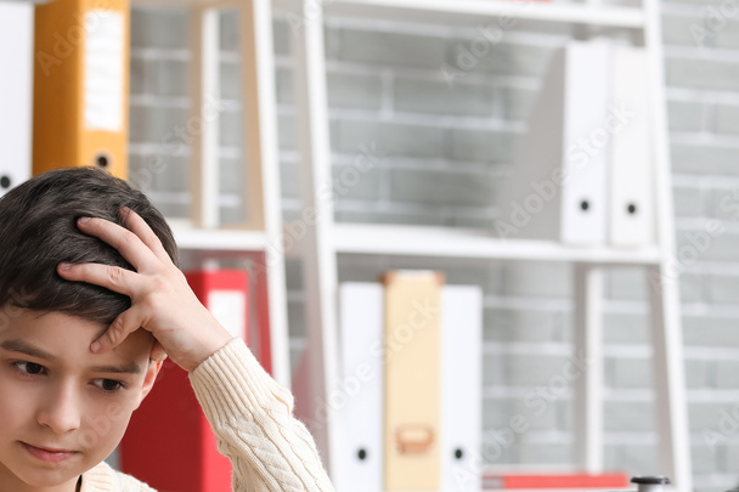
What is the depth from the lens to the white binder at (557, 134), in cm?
402.5
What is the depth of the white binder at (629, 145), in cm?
403.5
